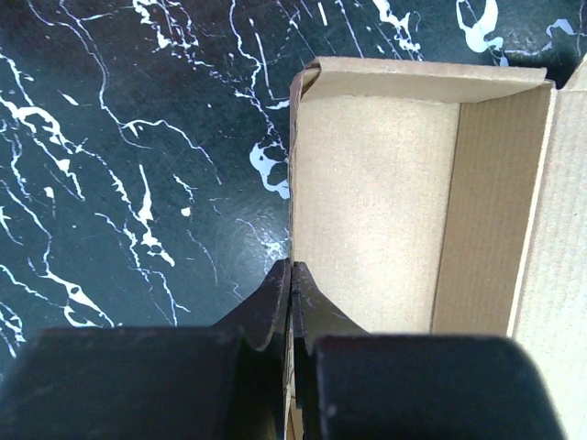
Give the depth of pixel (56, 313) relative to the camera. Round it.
24 cm.
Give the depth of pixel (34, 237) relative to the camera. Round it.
23 cm.
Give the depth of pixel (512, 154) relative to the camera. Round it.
15 cm.
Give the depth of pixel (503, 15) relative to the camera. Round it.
18 cm.
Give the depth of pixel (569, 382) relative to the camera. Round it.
16 cm.
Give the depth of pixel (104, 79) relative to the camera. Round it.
21 cm.
